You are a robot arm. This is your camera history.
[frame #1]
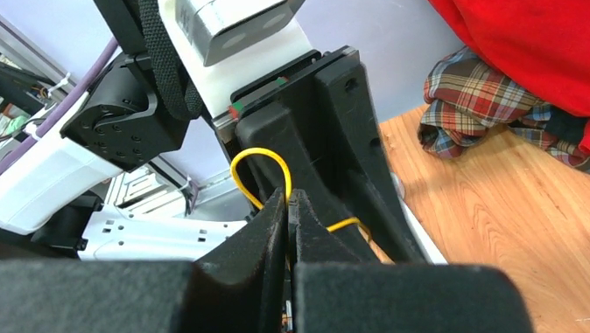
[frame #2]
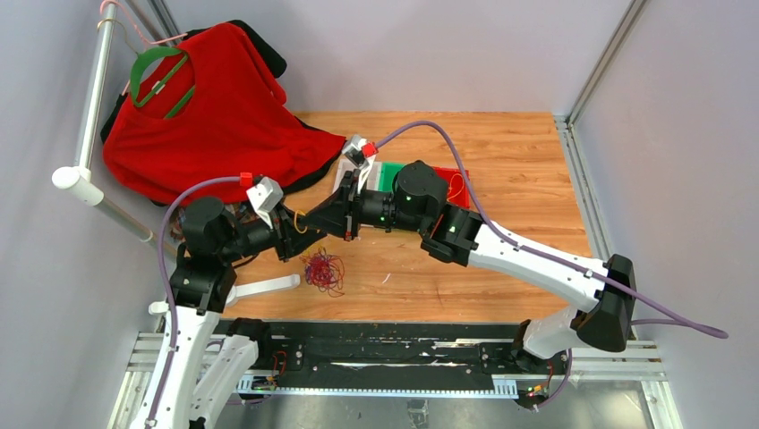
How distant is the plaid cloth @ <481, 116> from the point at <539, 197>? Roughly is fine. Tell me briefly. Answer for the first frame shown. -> That's roughly 5 in.
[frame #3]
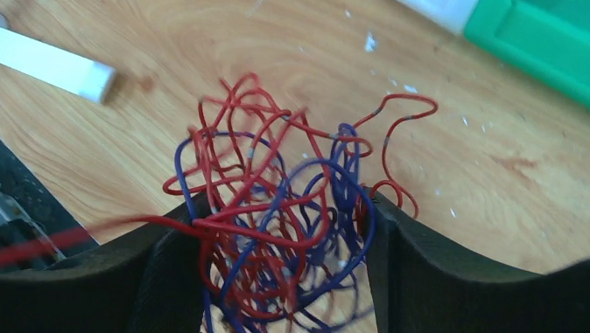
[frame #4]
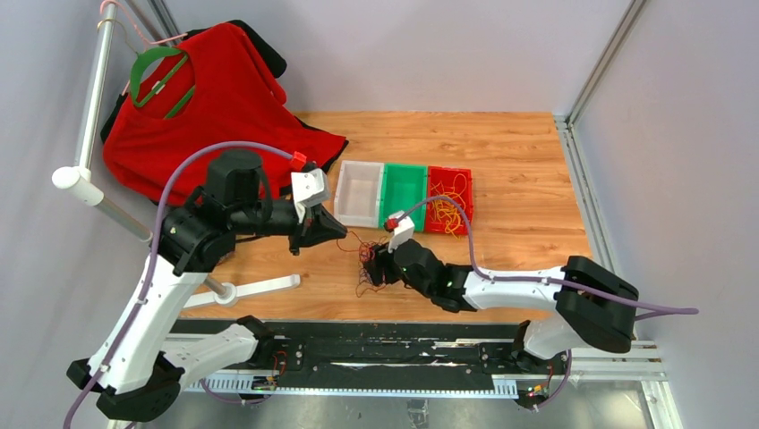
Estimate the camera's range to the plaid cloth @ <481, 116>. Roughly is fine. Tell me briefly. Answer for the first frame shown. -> Somewhere near 19 in.
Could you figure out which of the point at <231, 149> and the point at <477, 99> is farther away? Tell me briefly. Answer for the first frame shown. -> The point at <477, 99>.
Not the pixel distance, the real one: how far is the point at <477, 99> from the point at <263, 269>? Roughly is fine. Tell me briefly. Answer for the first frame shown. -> Straight line: 19 in.
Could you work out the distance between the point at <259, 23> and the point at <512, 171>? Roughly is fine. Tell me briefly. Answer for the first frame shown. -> Straight line: 19 in.
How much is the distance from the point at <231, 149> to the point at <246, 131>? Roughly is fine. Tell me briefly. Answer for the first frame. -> The distance is about 1 in.
